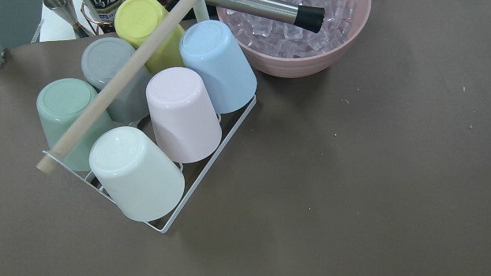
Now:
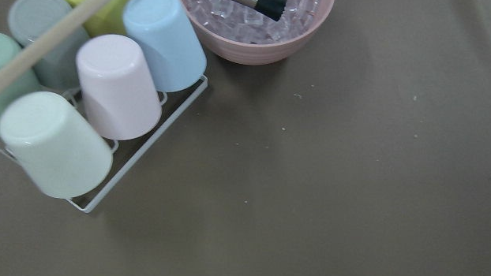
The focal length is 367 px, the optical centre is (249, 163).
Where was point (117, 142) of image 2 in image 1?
[182, 164]
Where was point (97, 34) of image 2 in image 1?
[157, 68]
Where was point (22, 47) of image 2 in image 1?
[96, 89]
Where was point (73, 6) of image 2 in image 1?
[134, 46]
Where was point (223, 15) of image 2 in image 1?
[264, 34]
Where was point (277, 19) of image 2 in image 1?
[317, 31]
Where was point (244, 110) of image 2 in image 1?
[294, 121]
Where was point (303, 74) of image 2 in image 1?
[347, 79]
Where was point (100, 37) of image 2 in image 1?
[164, 71]
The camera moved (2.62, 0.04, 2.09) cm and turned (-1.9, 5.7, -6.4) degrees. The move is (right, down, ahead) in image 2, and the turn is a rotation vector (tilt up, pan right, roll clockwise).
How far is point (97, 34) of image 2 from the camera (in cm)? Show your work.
Same point in image 1: (157, 68)
Lens distortion: small
With the camera's turn undone = (157, 68) rotated by (1.9, -5.7, 6.4) degrees = (128, 40)
Shift in x = 128 - 97 = 31 px
Pixels from centre = 128 - 249 = -121 px
Depth = (focal length * move right - pixels from centre * move ahead) / shift = (367 * 2.62 - (-121) * 2.09) / 31 = (961.54 - (-252.89)) / 31 = 1214.43 / 31 = 39.2 cm
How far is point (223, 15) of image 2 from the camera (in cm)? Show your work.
Same point in image 1: (264, 34)
Lens distortion: small
With the camera's turn undone = (264, 34) rotated by (1.9, -5.7, 6.4) degrees = (243, 21)
Shift in x = 243 - 223 = 20 px
Pixels from centre = 243 - 249 = -6 px
Depth = (focal length * move right - pixels from centre * move ahead) / shift = (367 * 2.62 - (-6) * 2.09) / 20 = (961.54 - (-12.54)) / 20 = 974.08 / 20 = 48.7 cm
